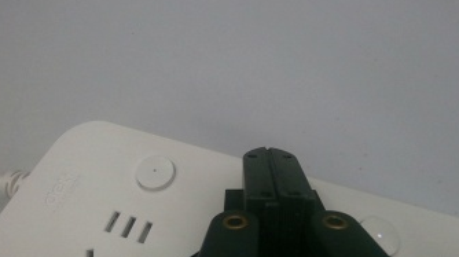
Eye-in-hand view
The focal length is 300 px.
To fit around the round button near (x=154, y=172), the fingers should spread 0.6 inches.
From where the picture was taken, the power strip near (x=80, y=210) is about 4.2 inches away.
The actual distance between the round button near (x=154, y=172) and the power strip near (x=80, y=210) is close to 1.1 inches.
